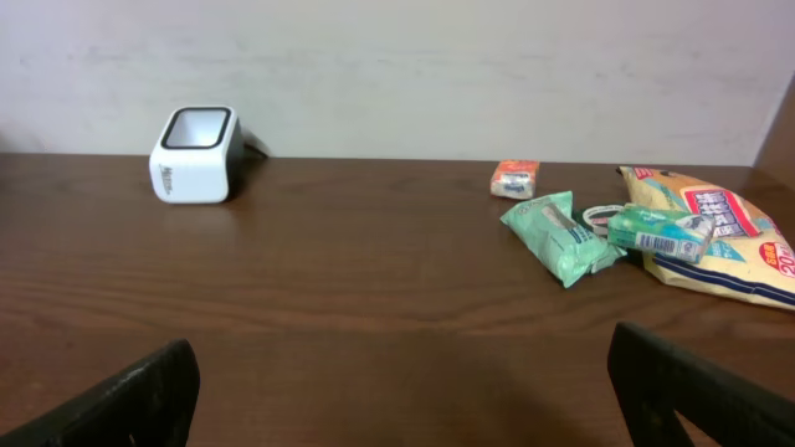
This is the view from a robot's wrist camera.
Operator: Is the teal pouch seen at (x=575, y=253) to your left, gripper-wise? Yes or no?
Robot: No.
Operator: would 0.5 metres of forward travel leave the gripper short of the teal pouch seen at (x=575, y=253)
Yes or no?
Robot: No.
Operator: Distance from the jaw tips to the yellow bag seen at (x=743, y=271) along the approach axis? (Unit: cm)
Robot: About 22.6 centimetres.
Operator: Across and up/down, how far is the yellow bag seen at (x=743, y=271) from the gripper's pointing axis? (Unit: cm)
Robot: 30.1 centimetres right, 11.1 centimetres down.
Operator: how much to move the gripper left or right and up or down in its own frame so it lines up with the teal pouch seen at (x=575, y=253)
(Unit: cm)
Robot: 16.3 centimetres right, 10.6 centimetres down.
